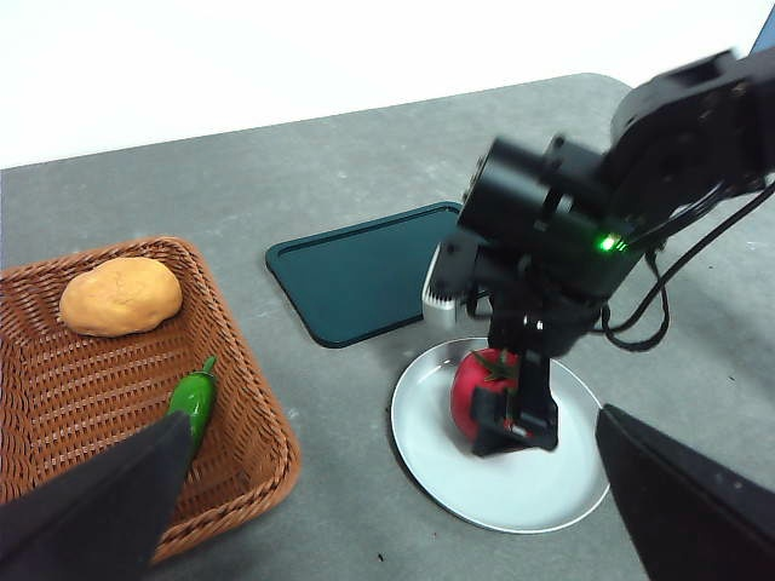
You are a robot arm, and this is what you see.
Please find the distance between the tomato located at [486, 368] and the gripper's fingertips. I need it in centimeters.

roughly 31.9 cm

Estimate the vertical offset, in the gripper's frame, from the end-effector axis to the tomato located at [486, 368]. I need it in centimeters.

down 13.8 cm

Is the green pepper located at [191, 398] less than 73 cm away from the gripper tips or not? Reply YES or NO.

YES

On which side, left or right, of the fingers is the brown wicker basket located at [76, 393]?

left

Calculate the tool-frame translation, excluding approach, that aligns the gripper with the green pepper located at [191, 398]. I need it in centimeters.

left 15.5 cm / down 15.0 cm

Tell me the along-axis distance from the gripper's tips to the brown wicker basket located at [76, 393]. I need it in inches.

roughly 11.2 in

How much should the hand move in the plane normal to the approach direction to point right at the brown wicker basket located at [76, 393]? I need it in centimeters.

left 25.9 cm / down 16.3 cm

